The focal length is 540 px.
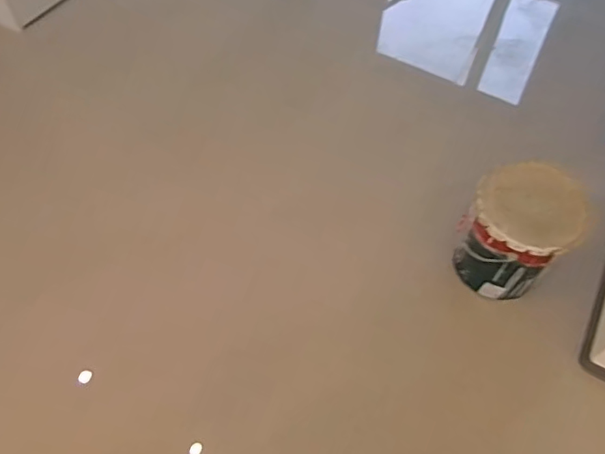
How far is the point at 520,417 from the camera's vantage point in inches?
54.61

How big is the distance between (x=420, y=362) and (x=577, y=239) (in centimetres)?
52.9

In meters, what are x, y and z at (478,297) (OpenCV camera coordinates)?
(0.523, 0.208, 1.598)

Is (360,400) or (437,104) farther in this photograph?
(437,104)

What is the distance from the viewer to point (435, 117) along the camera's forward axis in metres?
2.253

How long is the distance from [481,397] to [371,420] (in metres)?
0.293

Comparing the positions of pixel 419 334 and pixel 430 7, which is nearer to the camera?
pixel 419 334

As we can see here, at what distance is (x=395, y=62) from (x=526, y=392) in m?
1.542

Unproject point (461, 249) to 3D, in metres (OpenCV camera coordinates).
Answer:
(0.482, 0.067, 1.629)

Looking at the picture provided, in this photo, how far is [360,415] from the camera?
1.448 meters

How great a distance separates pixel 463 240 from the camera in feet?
5.397

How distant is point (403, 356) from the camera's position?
5.031 ft

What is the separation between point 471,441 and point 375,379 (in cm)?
28.6

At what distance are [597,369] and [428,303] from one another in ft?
1.655

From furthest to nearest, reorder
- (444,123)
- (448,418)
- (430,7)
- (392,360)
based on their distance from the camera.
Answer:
(430,7), (444,123), (392,360), (448,418)

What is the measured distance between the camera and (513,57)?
2.624 m

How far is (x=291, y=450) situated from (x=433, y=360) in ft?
1.500

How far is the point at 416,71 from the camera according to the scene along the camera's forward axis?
2345 millimetres

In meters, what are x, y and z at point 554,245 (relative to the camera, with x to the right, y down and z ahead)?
(0.678, 0.049, 1.441)

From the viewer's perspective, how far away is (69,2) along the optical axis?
98.64 inches

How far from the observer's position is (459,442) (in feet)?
4.403

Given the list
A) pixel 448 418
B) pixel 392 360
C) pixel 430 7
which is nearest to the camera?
pixel 448 418

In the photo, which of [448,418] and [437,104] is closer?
[448,418]
